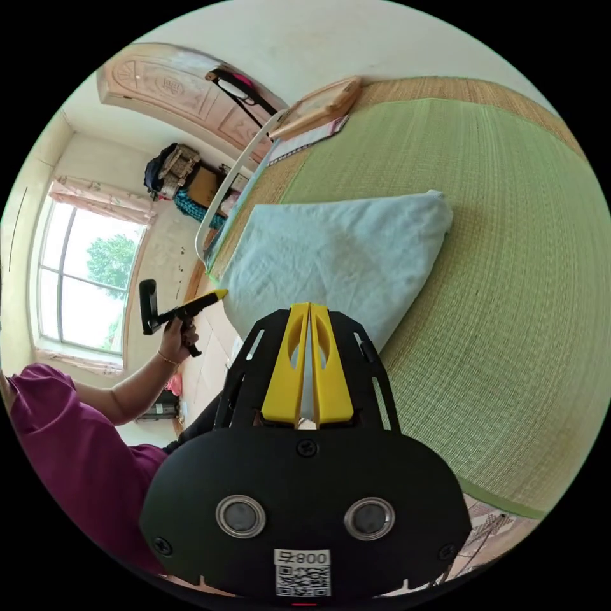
Q: how far away is the spot at column 168, row 296 from the camera in this shot
A: 102.0 inches
Q: Can you tell me whether the spot at column 239, row 407 or the spot at column 417, row 307 is closer to the camera?
A: the spot at column 239, row 407
Q: Which of the spot at column 281, row 405 and the spot at column 189, row 224 is at the front, depth-wise?
A: the spot at column 281, row 405
